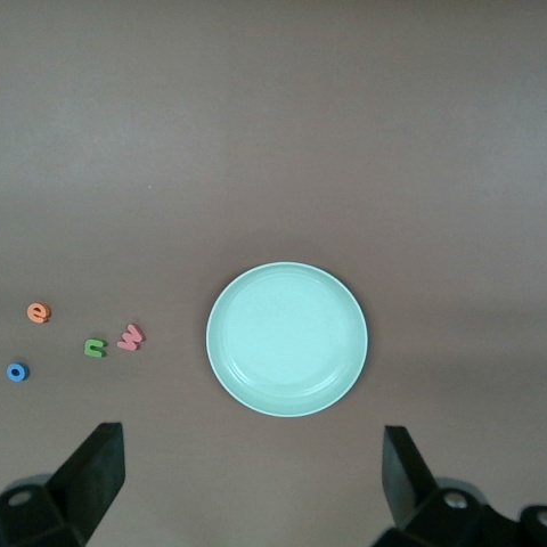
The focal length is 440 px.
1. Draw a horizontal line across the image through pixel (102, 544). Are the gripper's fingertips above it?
Yes.
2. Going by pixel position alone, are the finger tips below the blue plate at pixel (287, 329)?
Yes.
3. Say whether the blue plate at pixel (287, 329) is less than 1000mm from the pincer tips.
Yes.
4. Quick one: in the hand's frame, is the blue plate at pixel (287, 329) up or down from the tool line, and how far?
Down by 56mm.
